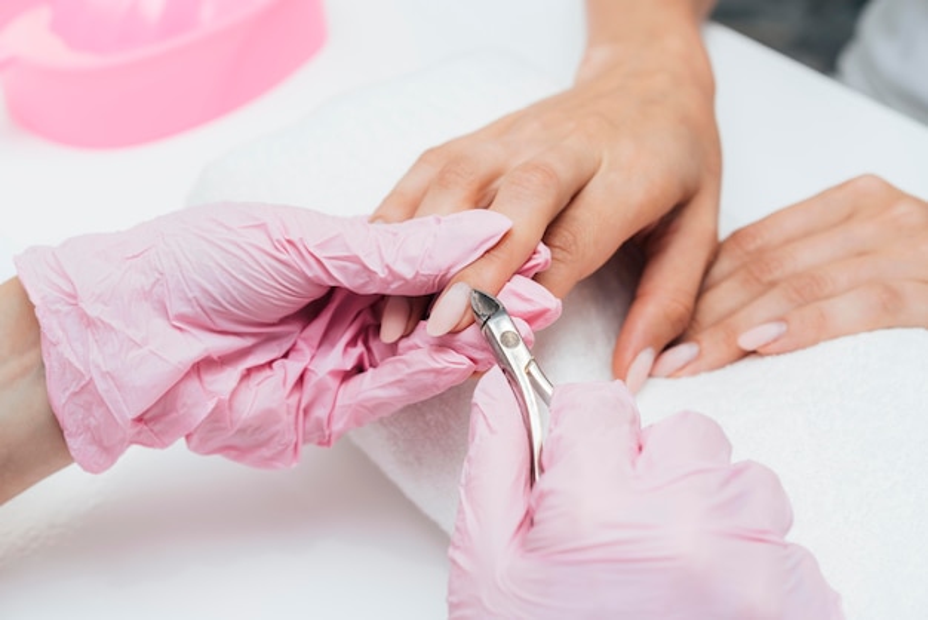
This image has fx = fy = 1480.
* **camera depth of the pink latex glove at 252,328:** 553 millimetres
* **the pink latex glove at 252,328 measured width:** 97 millimetres
